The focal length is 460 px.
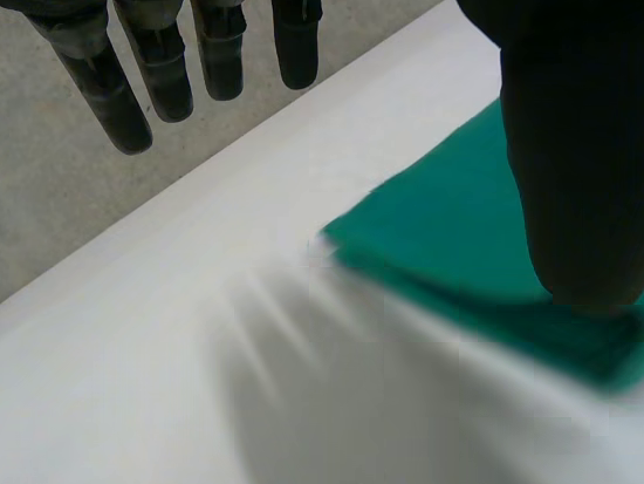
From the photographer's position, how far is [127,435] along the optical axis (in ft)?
0.785

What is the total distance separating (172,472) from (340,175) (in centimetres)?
24.8

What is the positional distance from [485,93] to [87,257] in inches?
19.14

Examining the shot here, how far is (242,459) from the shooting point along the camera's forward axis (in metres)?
0.187

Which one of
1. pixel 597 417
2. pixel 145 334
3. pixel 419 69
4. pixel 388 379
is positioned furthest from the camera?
pixel 419 69

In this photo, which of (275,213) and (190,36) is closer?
(275,213)

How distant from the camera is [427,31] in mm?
612

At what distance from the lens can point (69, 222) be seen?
24.00 inches

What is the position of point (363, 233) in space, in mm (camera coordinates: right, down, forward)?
(25, -5, 285)

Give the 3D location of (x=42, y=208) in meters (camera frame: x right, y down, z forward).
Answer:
(-0.366, -0.045, 0.591)

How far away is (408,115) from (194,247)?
0.222m

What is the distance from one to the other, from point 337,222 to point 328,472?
0.179 meters

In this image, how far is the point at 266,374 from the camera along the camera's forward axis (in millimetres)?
223

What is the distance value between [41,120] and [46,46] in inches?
3.43

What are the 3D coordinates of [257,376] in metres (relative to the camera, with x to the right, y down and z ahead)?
(-0.032, 0.067, 0.225)

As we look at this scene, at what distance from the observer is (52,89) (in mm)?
557

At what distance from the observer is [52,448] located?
0.265 metres

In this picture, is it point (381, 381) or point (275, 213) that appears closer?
point (381, 381)

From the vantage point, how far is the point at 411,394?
6.83 inches

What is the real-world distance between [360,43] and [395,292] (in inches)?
22.70

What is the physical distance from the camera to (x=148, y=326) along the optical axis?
13.02 inches

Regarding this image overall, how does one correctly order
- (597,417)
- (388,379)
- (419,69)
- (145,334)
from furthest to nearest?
(419,69) > (145,334) > (388,379) > (597,417)

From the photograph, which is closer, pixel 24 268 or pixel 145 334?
pixel 145 334
